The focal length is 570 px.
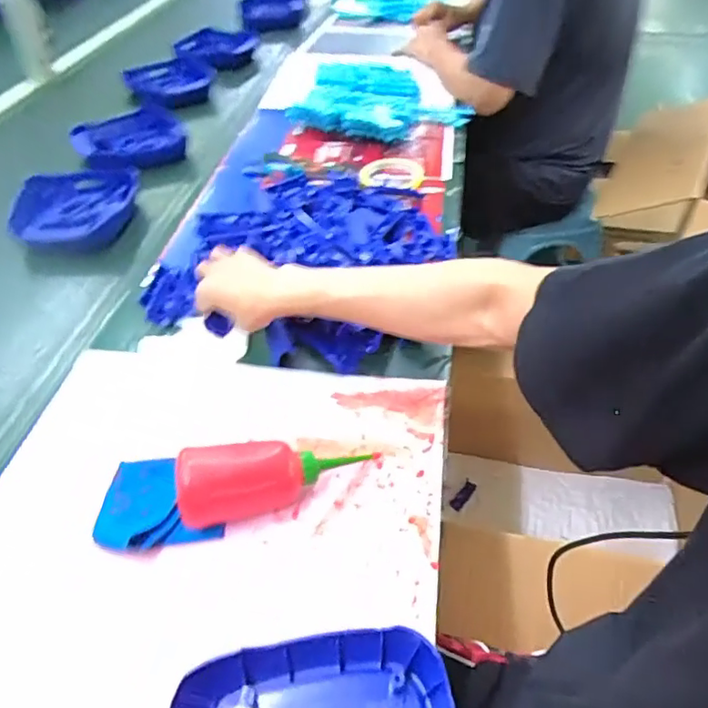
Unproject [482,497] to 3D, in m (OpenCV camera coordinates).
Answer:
(0.286, 0.318, 1.262)

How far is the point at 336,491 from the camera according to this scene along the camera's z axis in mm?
504

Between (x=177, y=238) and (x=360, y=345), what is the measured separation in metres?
0.32

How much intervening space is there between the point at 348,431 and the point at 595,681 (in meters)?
0.28

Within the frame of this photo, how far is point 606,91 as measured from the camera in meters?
1.15

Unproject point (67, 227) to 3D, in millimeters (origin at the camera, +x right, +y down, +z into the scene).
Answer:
(-400, -177, 794)

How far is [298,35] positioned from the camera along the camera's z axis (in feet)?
4.76

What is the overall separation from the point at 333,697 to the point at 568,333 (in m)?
0.29

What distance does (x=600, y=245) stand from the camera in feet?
4.71

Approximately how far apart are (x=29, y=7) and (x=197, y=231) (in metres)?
0.79

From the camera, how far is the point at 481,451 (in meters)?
1.38

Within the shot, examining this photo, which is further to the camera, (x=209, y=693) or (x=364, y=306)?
(x=364, y=306)

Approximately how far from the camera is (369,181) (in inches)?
34.50

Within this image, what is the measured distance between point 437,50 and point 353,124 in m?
0.36

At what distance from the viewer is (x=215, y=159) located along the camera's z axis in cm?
102.6

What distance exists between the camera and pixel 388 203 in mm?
791

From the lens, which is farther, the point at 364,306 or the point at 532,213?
the point at 532,213

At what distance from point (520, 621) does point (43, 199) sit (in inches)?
38.03

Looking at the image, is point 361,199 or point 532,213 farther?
point 532,213

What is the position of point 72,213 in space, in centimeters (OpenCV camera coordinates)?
(-41.5, -20.7, 83.8)

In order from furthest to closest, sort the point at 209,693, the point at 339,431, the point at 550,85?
the point at 550,85
the point at 339,431
the point at 209,693

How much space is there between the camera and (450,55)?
3.738ft

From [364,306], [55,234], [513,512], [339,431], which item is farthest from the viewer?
[513,512]
